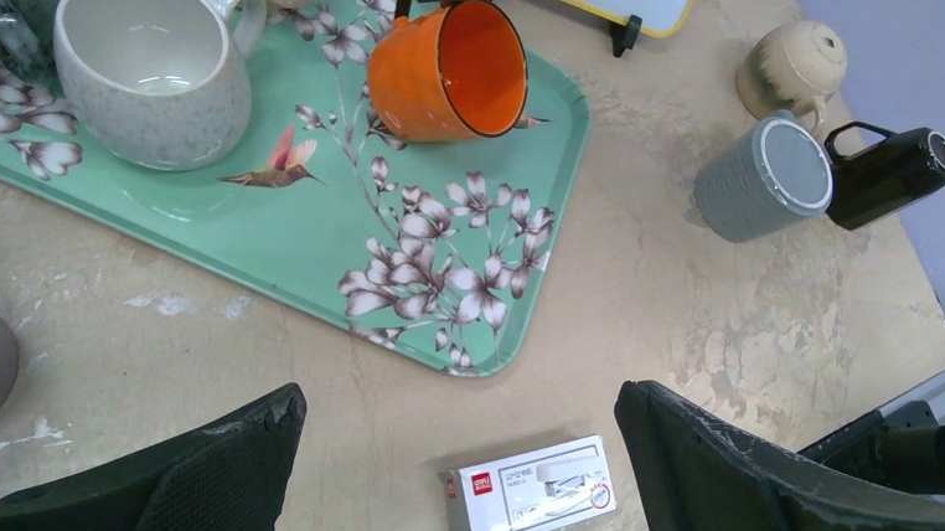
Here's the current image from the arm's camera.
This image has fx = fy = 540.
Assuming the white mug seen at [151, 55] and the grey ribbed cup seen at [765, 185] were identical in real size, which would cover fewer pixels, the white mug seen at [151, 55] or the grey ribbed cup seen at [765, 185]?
the grey ribbed cup
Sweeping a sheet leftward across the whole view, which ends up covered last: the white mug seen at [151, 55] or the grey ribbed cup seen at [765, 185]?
the white mug
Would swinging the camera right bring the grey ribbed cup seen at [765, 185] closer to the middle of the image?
yes
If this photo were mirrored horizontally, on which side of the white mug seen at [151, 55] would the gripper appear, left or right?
left
